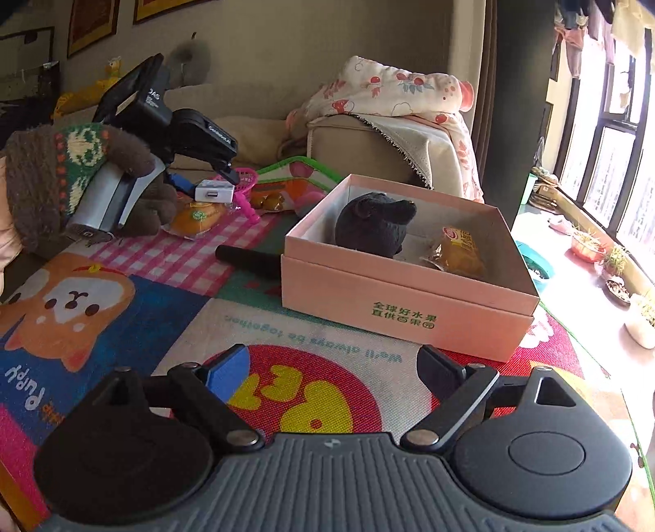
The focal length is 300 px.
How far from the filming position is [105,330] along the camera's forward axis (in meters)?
0.208

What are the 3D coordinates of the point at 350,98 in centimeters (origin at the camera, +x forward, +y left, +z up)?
(51.0, -3.5, 33.9)

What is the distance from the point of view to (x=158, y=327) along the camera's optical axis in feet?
0.728

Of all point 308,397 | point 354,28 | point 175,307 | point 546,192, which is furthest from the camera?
point 546,192

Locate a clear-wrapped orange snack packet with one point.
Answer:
(196, 217)

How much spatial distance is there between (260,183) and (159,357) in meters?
0.375

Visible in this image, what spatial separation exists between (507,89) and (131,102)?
98.1 cm

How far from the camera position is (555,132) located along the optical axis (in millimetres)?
2532

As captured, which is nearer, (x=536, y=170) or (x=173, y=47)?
(x=173, y=47)

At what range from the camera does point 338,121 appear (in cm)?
47.5

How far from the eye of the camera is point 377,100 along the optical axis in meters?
0.492

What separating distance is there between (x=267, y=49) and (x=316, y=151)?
41.16 inches

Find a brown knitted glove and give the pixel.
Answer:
(81, 180)

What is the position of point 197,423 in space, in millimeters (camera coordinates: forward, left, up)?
(62, 32, -35)

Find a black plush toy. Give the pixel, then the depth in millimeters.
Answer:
[374, 225], 283 millimeters

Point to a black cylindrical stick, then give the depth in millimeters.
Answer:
(250,260), 291 millimeters

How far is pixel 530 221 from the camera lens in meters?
2.148

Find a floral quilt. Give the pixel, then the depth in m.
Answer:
(392,94), 0.483 m

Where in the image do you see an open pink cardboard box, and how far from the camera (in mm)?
(405, 307), 219 mm

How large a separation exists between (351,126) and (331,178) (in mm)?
97

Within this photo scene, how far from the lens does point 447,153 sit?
430 millimetres

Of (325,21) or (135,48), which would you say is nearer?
(325,21)

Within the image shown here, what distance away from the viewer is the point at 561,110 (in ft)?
7.701
